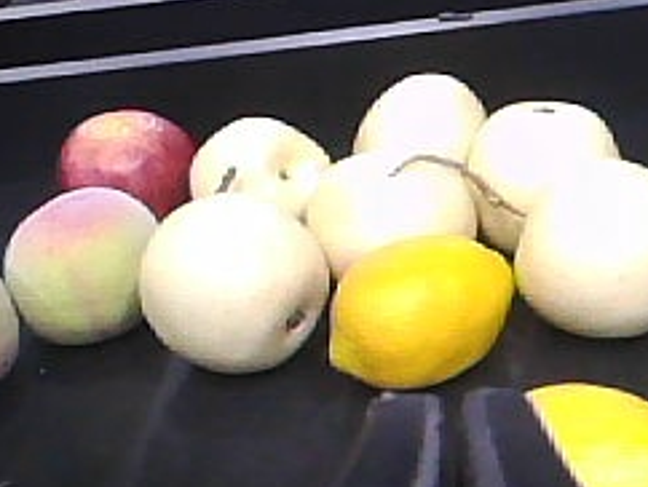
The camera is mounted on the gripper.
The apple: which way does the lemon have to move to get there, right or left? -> left
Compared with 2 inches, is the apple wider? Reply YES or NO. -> YES
